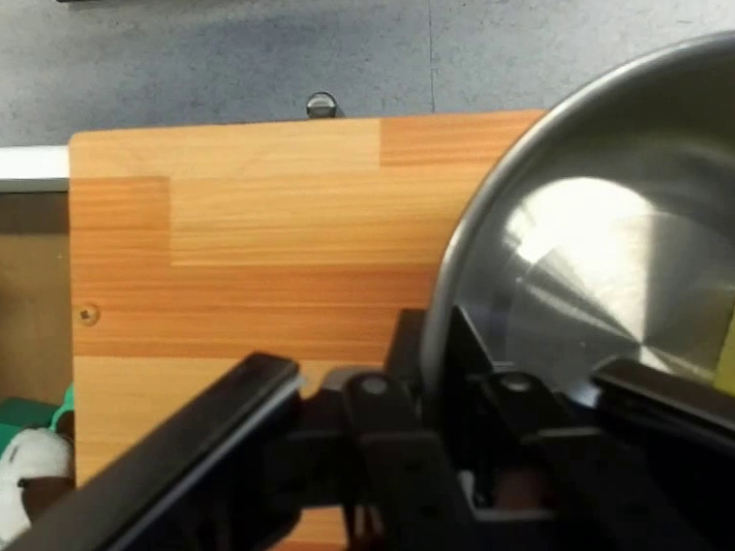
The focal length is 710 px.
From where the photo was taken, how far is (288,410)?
4.64 inches

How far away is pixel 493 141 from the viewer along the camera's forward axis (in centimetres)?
23.5

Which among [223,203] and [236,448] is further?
[223,203]

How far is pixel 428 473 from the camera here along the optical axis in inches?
3.92

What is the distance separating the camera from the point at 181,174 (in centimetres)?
24.7

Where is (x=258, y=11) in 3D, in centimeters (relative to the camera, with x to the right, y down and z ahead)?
(-12.9, -31.1, 83.3)

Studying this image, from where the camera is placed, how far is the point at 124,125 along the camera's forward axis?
858 millimetres

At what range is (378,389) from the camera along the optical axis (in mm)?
130

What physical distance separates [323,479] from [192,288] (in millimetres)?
148

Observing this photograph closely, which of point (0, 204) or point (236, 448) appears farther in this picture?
point (0, 204)

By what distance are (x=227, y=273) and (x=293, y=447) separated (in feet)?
0.471

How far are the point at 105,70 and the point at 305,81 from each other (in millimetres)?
252

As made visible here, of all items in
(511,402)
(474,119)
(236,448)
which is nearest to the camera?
(236,448)

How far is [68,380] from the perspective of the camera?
335 mm

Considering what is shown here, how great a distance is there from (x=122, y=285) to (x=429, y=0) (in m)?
0.662

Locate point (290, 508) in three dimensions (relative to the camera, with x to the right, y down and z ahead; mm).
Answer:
(-12, 36, 109)

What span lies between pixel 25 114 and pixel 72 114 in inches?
2.50

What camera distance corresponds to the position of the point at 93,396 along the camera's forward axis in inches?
9.93

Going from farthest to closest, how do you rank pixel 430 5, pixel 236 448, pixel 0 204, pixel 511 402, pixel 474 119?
1. pixel 430 5
2. pixel 0 204
3. pixel 474 119
4. pixel 511 402
5. pixel 236 448

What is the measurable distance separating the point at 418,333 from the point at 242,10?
0.763 meters

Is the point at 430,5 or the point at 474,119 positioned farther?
the point at 430,5

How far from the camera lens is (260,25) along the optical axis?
83.3cm

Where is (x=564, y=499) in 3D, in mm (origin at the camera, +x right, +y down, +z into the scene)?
(28, 32, 104)
